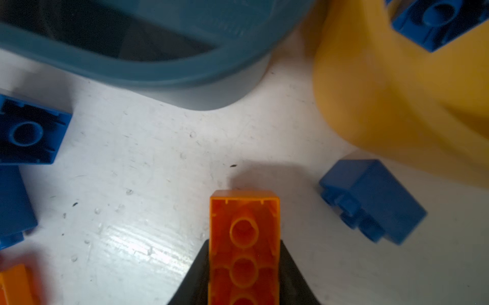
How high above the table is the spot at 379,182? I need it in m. Roughly 0.031 meters.
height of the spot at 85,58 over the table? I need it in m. Roughly 0.066 meters.
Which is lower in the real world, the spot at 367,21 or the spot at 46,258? The spot at 46,258.
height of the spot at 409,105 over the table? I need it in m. Roughly 0.065 meters.
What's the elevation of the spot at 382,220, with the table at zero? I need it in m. Roughly 0.031 meters.
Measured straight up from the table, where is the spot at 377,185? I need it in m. Roughly 0.031 meters.
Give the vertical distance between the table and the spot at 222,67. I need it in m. Roughly 0.066 meters.
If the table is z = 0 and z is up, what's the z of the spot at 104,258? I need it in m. Roughly 0.000 meters.
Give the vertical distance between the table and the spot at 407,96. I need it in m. Roughly 0.066 meters.
